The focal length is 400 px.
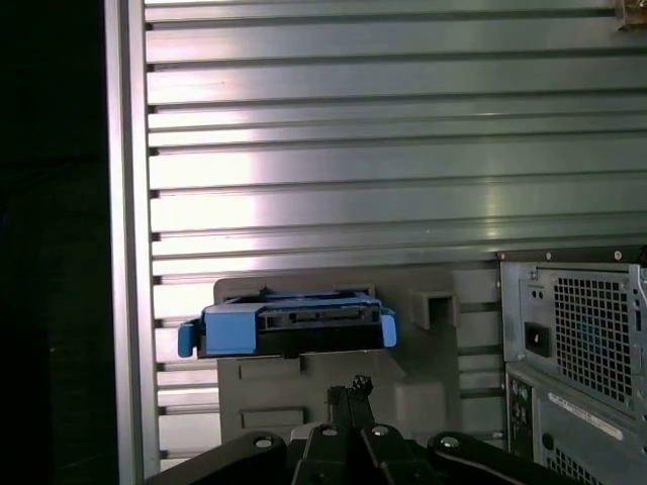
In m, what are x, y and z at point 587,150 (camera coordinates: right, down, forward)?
(0.253, -0.093, 0.378)

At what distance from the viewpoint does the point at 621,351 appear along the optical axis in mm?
236

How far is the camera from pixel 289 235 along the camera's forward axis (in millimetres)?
370

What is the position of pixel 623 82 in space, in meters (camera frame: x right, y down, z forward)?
(0.288, -0.159, 0.380)

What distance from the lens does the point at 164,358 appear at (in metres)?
0.363

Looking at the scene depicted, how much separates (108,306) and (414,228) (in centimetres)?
106.7

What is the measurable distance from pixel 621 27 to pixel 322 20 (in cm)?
28.4

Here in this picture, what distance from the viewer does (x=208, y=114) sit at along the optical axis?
371 millimetres

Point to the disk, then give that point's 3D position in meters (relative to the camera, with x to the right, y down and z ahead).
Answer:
(288, 325), at (-0.019, 0.042, 0.213)

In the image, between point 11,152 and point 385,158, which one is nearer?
point 385,158

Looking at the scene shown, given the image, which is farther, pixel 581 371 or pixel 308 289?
pixel 308 289

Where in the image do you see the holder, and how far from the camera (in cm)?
(303, 373), 35.6 cm

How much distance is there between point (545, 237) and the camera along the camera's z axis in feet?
1.230

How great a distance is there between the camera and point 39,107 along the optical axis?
116.3cm

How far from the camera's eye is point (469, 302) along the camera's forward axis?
0.371 meters

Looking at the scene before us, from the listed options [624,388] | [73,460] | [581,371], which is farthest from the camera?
[73,460]

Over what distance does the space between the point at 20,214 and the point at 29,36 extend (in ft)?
1.726

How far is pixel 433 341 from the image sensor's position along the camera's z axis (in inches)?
14.31

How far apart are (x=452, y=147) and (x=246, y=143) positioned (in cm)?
19.3
